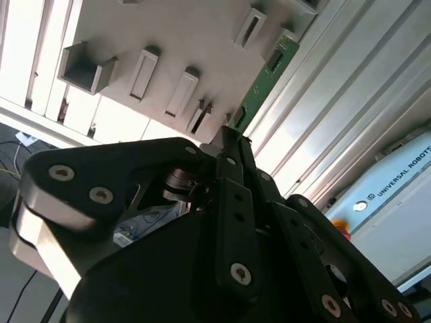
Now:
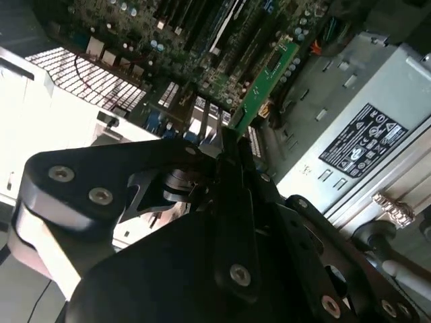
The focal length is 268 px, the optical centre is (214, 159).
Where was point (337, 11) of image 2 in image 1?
out of view
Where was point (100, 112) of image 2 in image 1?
out of view
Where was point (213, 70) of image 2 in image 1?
out of view
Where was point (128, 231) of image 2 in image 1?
hidden
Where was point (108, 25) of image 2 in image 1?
out of view
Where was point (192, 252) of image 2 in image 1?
on the gripper
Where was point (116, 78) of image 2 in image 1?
out of view
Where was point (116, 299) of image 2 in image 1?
on the gripper
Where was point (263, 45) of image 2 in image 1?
out of view
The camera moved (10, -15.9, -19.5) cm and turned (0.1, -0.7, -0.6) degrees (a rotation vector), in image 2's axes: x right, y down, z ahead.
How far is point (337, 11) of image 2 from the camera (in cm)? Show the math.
Same point in image 1: out of view, so can't triangulate
Estimated depth ≈ 27.1 cm
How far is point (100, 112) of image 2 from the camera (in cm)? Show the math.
Same point in image 1: out of view, so can't triangulate
Estimated depth ≈ 23.4 cm
